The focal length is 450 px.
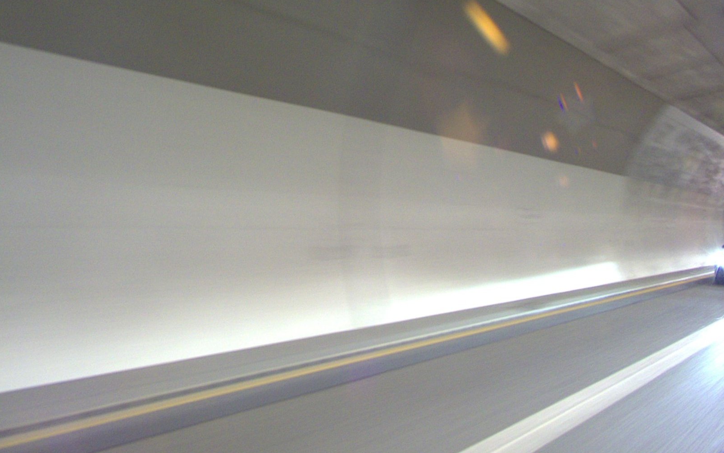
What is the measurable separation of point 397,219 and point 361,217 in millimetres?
719

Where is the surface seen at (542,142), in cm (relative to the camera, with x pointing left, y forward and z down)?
(-394, 961, -176)

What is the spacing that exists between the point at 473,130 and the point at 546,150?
270 cm

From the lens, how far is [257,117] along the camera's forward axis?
18.4 ft

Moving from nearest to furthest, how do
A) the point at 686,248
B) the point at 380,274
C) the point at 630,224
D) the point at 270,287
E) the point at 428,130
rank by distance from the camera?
1. the point at 270,287
2. the point at 380,274
3. the point at 428,130
4. the point at 630,224
5. the point at 686,248

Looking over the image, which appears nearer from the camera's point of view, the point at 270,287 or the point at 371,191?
the point at 270,287

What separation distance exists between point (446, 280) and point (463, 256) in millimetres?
714

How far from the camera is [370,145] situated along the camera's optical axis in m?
6.82

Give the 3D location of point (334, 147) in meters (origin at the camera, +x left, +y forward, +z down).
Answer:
(0.39, 6.44, -1.08)

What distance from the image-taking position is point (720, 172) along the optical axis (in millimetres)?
18280

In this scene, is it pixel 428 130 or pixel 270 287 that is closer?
pixel 270 287

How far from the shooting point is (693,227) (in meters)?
17.4

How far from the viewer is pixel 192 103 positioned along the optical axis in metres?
5.17

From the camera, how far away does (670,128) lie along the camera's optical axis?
42.9 ft

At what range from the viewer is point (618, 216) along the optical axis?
1277cm

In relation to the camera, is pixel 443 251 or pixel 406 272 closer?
pixel 406 272

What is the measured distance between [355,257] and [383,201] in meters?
1.04

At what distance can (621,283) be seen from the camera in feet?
37.4

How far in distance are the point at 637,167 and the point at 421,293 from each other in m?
9.64

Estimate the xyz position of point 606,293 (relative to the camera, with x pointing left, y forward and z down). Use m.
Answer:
(-5.53, 9.89, 1.45)

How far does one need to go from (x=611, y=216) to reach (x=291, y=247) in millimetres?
10342

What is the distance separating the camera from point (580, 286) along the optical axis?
10.6 meters

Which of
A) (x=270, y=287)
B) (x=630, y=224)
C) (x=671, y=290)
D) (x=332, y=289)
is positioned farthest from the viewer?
(x=630, y=224)
